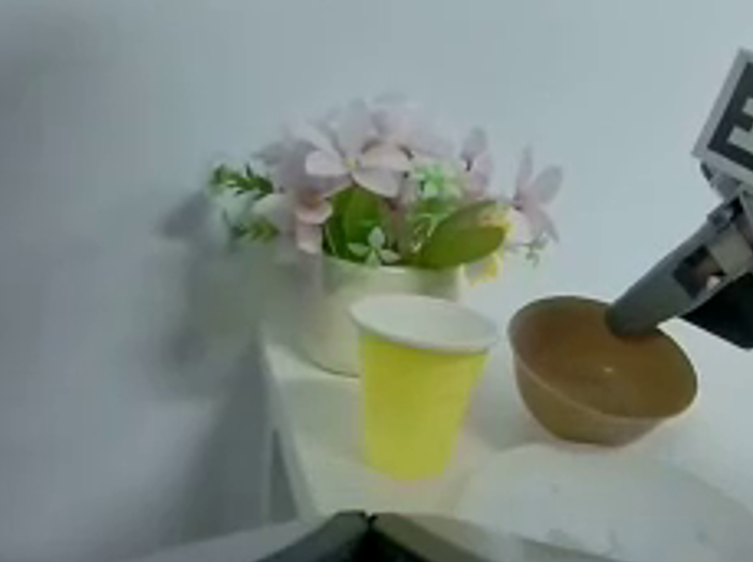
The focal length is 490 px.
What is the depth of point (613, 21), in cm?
47.1
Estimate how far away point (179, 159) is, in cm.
37.7
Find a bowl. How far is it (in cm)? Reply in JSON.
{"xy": [596, 379], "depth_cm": 30.4}
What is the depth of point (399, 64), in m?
0.415
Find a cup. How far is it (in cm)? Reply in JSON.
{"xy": [422, 386], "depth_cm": 22.2}
